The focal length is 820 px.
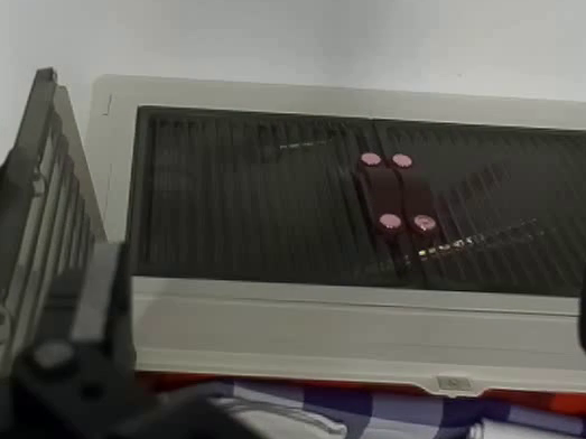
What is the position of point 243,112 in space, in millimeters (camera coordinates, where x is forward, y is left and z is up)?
(683, 42, 90)

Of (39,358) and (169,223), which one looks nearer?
(39,358)

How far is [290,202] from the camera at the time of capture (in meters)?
0.605

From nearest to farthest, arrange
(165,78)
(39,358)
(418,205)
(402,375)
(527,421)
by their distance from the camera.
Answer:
(39,358) < (402,375) < (527,421) < (418,205) < (165,78)

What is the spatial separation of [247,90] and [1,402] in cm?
60.9

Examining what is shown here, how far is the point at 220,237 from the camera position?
56.5 centimetres

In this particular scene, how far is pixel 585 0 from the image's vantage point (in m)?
0.694

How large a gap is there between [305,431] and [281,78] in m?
0.323

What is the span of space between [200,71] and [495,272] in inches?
11.76

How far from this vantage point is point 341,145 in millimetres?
665

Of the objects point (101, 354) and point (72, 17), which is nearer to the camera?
point (101, 354)

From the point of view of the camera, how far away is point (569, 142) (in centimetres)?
71.4

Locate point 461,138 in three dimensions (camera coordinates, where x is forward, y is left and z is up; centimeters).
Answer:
(69.4, -13.6, 6.7)

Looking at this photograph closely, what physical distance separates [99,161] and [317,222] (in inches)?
6.78

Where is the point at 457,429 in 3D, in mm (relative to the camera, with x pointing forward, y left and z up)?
(535, -101, -131)

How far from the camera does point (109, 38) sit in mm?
672

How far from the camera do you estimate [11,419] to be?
4.26 inches

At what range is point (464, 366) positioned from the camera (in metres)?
0.499

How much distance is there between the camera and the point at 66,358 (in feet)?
0.367

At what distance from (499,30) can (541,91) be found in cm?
7.7

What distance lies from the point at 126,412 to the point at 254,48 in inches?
24.08

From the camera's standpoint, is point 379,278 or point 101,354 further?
point 379,278

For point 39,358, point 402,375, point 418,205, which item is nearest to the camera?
point 39,358
